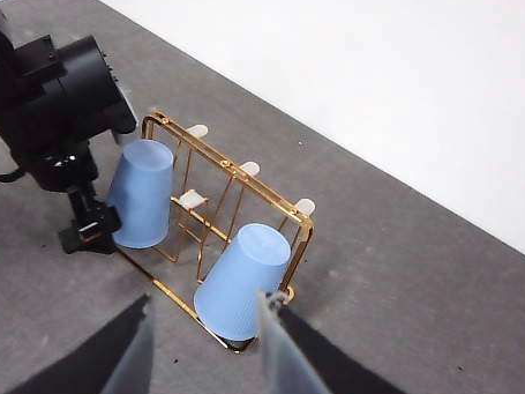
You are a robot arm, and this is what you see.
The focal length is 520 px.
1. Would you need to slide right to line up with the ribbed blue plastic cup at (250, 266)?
yes
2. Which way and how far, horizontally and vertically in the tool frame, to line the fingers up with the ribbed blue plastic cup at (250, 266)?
right 0.034 m, then down 0.159 m
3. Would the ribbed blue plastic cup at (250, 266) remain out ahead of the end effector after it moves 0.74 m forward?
no
